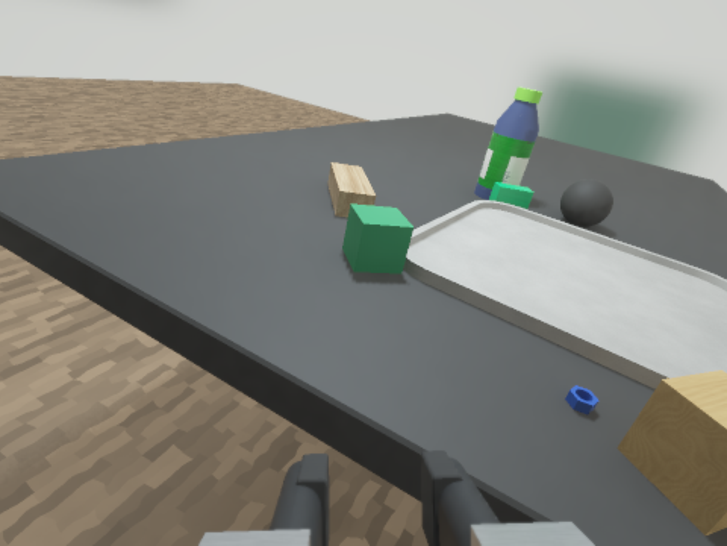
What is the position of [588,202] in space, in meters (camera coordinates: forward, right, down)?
(0.509, 0.257, -0.081)

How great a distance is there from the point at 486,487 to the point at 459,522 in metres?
0.08

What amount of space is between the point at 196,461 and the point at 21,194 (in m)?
0.69

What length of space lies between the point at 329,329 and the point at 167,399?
879mm

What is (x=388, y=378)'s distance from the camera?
0.23 meters

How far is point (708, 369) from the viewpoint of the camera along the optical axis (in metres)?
0.29

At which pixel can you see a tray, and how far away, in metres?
(600, 298), 0.359 metres

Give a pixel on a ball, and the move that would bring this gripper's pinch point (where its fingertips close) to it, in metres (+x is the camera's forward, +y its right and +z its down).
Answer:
[586, 202], offset (0.363, 0.252, -0.154)

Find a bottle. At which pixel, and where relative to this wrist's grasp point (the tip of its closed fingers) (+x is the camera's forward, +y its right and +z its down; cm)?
(511, 143), offset (38.8, 17.4, -22.9)

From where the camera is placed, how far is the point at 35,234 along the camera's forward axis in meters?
0.29

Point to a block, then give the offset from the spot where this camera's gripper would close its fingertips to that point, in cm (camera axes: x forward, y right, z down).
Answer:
[718,448], offset (2.8, 13.5, -0.4)

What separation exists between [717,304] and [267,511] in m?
0.76

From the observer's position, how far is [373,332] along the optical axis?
0.26 meters

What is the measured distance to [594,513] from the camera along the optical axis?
17.8 centimetres

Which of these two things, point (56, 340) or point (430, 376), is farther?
point (56, 340)

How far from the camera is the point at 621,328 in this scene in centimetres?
31.9

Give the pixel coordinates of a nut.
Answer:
(582,399)

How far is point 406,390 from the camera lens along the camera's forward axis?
0.22 m

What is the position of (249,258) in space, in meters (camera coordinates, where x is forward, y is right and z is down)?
(0.310, -0.082, -0.010)

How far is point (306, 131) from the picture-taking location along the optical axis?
2.455 ft
